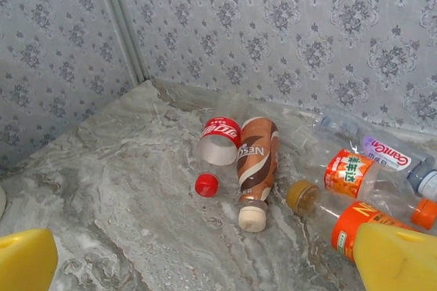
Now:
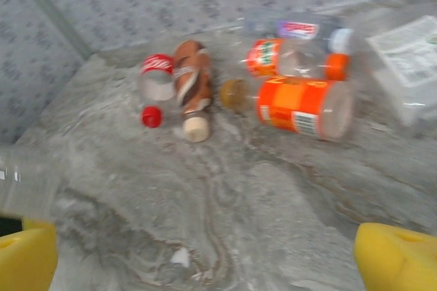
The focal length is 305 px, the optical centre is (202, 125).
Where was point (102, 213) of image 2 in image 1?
[126, 273]
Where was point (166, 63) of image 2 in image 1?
[233, 131]
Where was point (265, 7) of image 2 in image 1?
[342, 104]
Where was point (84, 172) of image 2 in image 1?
[115, 212]
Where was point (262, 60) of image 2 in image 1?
[345, 175]
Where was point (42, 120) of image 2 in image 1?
[80, 132]
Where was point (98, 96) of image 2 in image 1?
[145, 130]
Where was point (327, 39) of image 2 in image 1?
[420, 178]
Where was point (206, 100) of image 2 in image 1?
[269, 190]
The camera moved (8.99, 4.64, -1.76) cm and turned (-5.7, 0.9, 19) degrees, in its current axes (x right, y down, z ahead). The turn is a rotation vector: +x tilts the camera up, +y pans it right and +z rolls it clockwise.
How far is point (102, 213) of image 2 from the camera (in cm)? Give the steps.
In image 1: (126, 273)
Lens distortion: small
With the camera's turn undone = (126, 273) rotated by (5.7, -0.9, -19) degrees = (170, 254)
Shift in x = 170 - 102 = 68 px
Pixels from centre = 170 - 202 = -32 px
Depth = (focal length · move right - pixels from centre · move ahead) / shift = (305 · 8.99 - (-32) · (-1.76)) / 68 = (2741.95 - 56.32) / 68 = 2685.63 / 68 = 39.5 cm
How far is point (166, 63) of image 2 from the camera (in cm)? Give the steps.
In image 1: (233, 131)
Lens distortion: small
With the camera's turn undone = (233, 131) rotated by (5.7, -0.9, -19) degrees = (224, 91)
Shift in x = 224 - 166 = 58 px
Pixels from centre = 224 - 202 = 22 px
Depth = (focal length · move right - pixels from centre · move ahead) / shift = (305 · 8.99 - 22 · (-1.76)) / 58 = (2741.95 - (-38.72)) / 58 = 2780.67 / 58 = 47.9 cm
